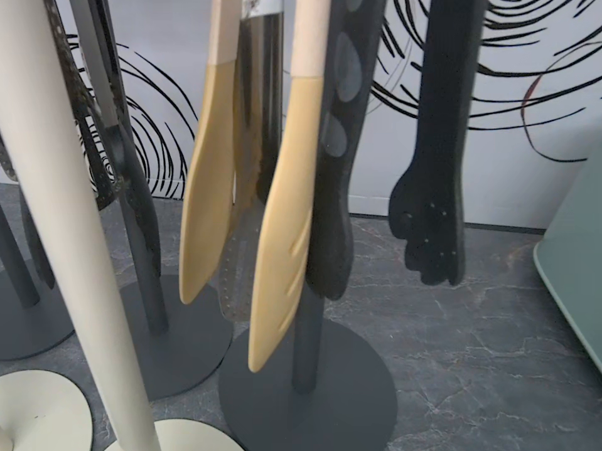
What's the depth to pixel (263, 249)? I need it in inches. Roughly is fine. 5 inches
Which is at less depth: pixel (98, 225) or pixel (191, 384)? Pixel (98, 225)
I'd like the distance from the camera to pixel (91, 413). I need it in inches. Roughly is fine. 12 inches
